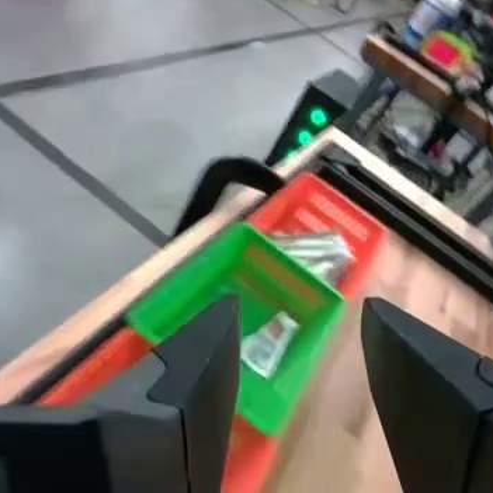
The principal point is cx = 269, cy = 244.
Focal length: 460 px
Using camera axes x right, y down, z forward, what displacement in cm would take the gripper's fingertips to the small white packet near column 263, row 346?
(-1.4, 6.4, 25.9)

